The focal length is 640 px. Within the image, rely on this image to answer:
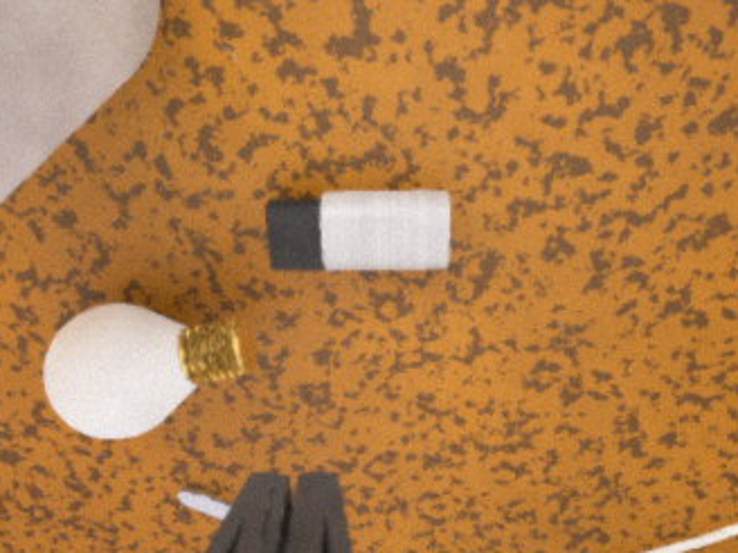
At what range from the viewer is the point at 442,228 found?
16.6 centimetres

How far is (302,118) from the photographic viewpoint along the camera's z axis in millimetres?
170

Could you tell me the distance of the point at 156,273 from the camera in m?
0.19

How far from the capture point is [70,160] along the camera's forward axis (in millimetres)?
176

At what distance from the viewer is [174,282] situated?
19.2 centimetres

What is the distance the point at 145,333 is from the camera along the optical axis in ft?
0.56

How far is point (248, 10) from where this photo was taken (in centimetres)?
15.9

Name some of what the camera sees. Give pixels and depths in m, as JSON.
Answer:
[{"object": "bulb", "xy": [138, 367], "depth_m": 0.167}, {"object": "plug", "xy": [361, 230], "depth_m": 0.167}]

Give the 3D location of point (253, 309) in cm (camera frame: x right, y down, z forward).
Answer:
(-3.6, 1.0, 19.6)

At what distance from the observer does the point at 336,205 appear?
0.17 meters
